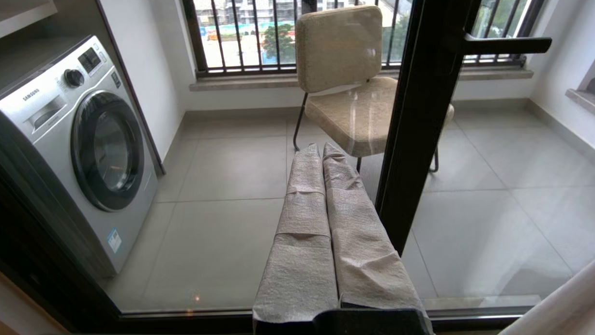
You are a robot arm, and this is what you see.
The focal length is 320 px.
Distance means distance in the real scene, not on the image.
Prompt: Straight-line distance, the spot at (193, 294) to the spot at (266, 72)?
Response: 5.0 feet

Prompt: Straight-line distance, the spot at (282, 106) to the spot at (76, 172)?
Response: 4.7 feet

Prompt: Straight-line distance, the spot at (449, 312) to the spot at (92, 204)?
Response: 4.5 feet

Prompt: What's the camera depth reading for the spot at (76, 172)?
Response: 3.5 feet

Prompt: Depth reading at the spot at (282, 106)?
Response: 7.4 feet

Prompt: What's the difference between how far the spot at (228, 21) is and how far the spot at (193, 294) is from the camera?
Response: 2.4 feet

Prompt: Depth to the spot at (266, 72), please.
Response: 7.2 feet

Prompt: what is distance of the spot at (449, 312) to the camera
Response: 3.8 feet

